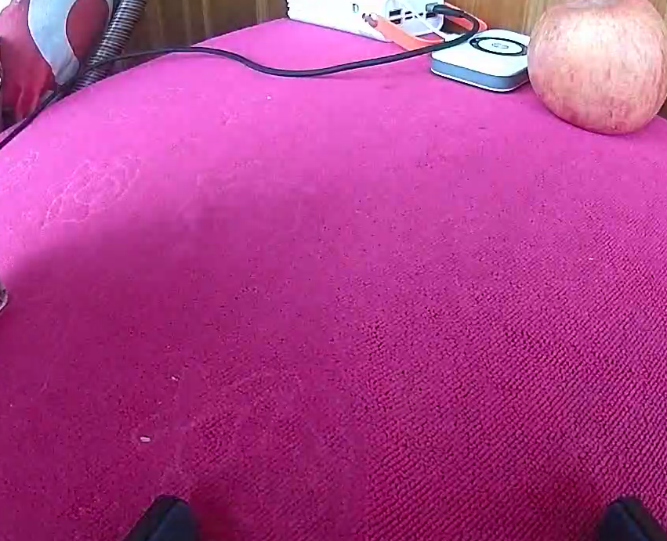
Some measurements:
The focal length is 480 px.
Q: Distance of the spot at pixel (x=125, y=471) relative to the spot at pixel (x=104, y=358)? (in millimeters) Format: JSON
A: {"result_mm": 45}
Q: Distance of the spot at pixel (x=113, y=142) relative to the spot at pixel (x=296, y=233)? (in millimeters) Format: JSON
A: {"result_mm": 167}
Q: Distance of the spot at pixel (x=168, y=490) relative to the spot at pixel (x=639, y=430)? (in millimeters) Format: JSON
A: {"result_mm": 132}
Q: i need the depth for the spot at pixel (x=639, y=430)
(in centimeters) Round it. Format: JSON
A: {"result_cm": 11}
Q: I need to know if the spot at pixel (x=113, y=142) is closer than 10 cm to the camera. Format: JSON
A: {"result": false}
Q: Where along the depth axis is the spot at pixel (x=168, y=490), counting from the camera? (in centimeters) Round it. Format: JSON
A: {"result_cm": 11}
